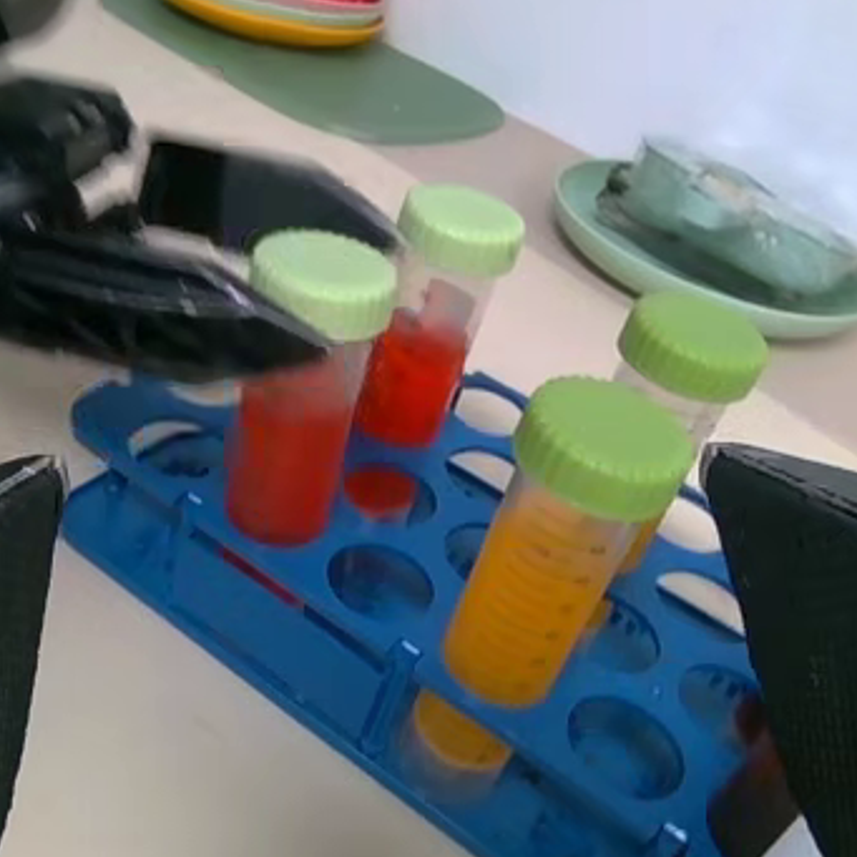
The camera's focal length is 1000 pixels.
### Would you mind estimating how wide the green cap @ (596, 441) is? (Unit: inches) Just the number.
1.2

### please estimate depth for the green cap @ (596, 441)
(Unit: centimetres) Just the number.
18.6

